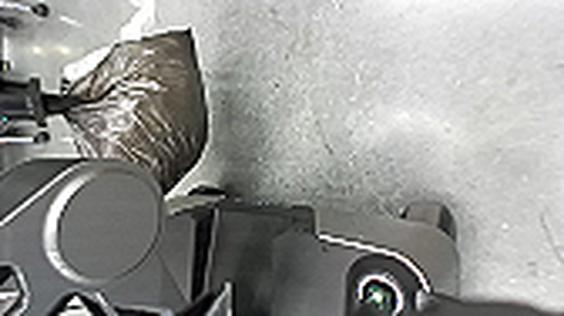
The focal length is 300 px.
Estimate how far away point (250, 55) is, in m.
0.828
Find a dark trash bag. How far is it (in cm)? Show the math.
Position in the image: (139, 122)
Edge pixels: (75, 132), (202, 103)
Size in the image = √((202 - 75)² + (132 - 103)²) = 130 px
Real size ≈ 24.3 cm
Distance from the camera = focal length · real size / size in the image = 300 · 24.3 / 130 = 56.1 cm
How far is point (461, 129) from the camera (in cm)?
56.2
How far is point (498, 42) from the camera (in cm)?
52.5
